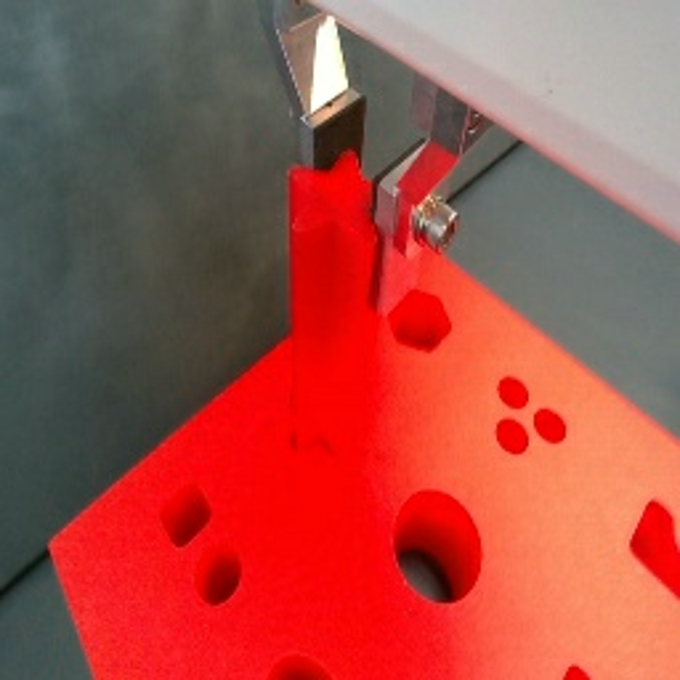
> Under 4 inches from the camera, point (78, 471)?
A. Yes
B. No
B
> Under 2 inches from the camera, point (474, 128)?
A. No
B. Yes
A
> Under 8.4 inches from the camera, point (256, 304)?
A. No
B. Yes
A
> Under 24 inches from the camera, point (181, 123)?
A. Yes
B. No
A
> Under 7.2 inches from the camera, point (508, 248)?
A. Yes
B. No
B
> Under 11 inches from the camera, point (367, 245)?
A. No
B. Yes
B
> What is the distance between the camera and point (78, 439)?
A. 4.0 inches
B. 8.6 inches
C. 1.8 inches
D. 18.6 inches
B
